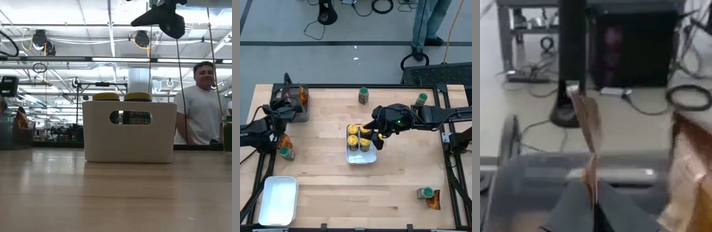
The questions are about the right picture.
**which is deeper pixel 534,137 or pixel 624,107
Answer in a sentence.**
Pixel 624,107 is the farther one.

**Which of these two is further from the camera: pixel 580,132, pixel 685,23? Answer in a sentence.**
The farther one is pixel 685,23.

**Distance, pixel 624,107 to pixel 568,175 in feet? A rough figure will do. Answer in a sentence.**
It's about 6 feet.

